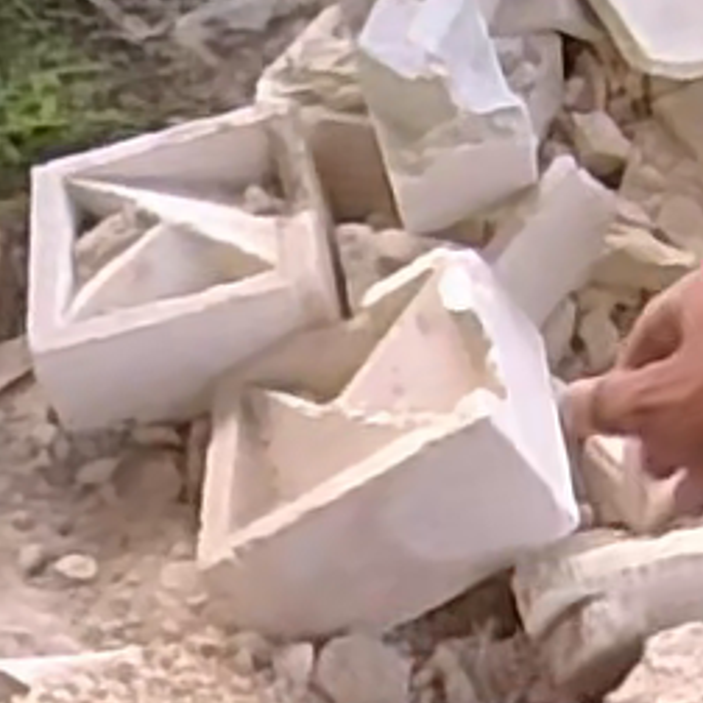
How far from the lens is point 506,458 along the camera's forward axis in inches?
35.52

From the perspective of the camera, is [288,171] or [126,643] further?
[288,171]

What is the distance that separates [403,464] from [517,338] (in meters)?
0.16

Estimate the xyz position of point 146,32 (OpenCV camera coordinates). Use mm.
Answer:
(-197, -306, 1567)

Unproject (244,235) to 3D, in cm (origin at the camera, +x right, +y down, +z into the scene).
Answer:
(-7.2, -7.8, 111.1)

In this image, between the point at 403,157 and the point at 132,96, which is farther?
the point at 132,96

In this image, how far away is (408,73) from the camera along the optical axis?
1097mm

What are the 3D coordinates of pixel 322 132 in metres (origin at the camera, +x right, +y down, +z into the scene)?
(-0.022, -0.163, 1.218)

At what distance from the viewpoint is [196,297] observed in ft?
3.57

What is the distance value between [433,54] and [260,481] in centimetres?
31.1

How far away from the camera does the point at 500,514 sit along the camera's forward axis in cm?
92.1

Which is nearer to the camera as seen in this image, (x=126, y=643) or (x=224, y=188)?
(x=126, y=643)

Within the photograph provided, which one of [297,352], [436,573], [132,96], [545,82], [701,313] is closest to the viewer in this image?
[701,313]

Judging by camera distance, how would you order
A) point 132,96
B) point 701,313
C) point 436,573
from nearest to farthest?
point 701,313
point 436,573
point 132,96

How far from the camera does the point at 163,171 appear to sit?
3.945ft

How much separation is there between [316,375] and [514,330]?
5.68 inches

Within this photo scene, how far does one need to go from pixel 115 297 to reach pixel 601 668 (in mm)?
424

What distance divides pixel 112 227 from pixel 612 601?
1.549ft

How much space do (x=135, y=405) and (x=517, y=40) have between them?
1.394 feet

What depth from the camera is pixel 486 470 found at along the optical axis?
0.91 m

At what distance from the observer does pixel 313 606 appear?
0.95 m

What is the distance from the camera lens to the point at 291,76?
4.099ft

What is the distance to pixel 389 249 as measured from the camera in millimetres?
1165
